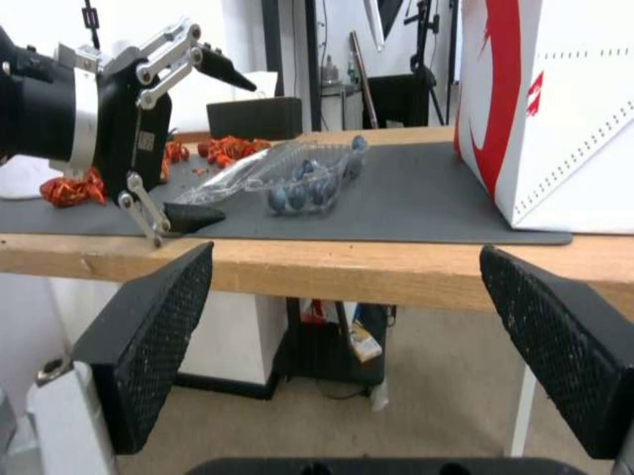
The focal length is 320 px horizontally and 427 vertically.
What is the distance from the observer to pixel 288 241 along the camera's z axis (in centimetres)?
27.1

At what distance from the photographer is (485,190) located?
333mm

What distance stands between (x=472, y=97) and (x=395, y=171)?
0.12 metres

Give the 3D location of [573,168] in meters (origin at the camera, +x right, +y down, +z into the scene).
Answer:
(0.179, -0.040, 0.222)

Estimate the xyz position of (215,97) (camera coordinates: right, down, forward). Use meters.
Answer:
(-0.287, -0.307, 0.893)

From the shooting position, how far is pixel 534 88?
21.5cm

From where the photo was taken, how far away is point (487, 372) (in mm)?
1254

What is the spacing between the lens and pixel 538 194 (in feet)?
0.76

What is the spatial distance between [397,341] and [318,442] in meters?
0.53

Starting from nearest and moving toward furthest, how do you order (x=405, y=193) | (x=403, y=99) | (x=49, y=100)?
(x=49, y=100)
(x=405, y=193)
(x=403, y=99)

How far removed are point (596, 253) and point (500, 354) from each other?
129.5cm

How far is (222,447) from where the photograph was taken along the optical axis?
1.08 meters

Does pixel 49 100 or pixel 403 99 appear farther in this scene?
pixel 403 99

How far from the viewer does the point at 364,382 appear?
46.43 inches

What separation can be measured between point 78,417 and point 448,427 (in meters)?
1.21

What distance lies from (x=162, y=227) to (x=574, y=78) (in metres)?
0.33

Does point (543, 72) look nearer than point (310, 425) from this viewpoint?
Yes

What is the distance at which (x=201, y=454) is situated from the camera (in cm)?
107.2

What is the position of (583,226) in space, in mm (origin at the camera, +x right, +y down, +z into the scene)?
(192, -9, 230)

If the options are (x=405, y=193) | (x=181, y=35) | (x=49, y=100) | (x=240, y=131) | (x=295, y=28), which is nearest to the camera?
(x=49, y=100)

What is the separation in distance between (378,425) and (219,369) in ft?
2.03

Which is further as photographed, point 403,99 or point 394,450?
point 403,99

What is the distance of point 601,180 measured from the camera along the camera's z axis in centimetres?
22.0
